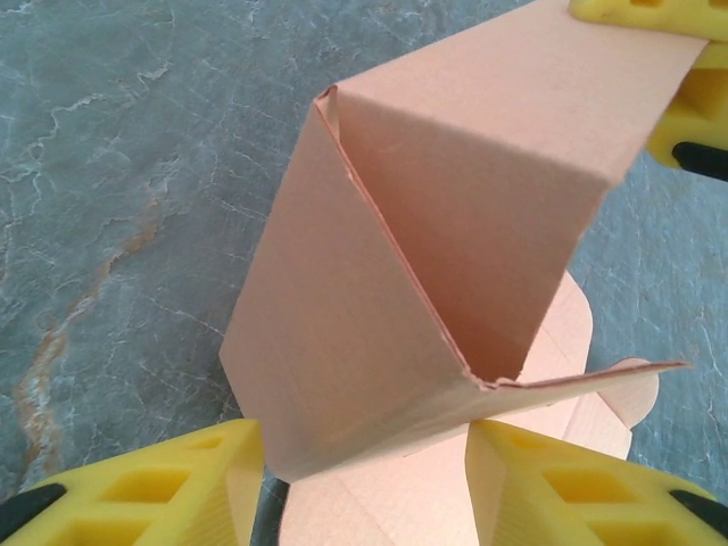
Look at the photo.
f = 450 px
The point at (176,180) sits 16.1 centimeters from the camera.
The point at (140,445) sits 12.8 centimeters from the camera.
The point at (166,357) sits 13.9 centimeters from the camera.
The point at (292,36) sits 21.7 centimeters from the camera.
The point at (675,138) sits 9.3 centimeters from the camera.
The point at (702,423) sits 30.0 centimeters from the camera.
